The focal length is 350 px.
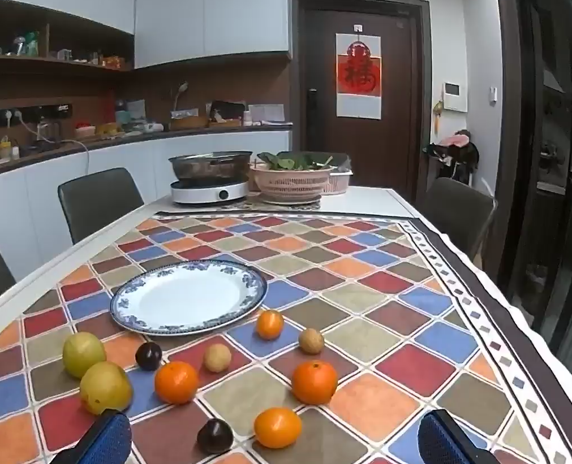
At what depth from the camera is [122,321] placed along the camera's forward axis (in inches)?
14.92

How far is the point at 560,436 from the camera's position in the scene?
207mm

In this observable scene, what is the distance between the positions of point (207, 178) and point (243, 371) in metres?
0.77

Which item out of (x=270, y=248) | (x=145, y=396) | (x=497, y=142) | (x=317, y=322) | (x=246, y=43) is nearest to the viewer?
(x=145, y=396)

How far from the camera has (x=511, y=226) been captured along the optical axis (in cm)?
178.7

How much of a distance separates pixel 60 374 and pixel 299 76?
238.4 cm

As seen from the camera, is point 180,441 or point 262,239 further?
point 262,239

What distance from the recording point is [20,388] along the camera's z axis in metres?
0.27

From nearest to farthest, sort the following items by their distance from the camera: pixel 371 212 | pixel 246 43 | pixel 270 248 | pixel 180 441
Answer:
pixel 180 441 → pixel 270 248 → pixel 371 212 → pixel 246 43

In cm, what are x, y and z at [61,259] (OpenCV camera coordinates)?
(-48.0, 3.5, 64.1)

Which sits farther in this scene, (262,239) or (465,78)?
(465,78)

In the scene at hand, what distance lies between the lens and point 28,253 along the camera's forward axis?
105.3 centimetres

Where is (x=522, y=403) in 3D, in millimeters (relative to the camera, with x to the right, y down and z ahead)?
(239, 154, 256)

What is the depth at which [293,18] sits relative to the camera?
199.0 cm

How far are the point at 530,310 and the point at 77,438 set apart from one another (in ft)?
7.36

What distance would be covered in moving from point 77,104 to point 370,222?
199.3 cm

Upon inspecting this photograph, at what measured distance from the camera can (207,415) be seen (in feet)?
0.84

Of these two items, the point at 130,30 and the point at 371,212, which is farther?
the point at 130,30

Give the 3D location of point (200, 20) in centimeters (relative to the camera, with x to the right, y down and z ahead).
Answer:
(-51.1, -139.1, 189.3)

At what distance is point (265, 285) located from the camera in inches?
18.37

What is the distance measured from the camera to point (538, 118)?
5.076ft

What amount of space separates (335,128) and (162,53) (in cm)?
131.5

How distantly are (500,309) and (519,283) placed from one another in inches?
71.79
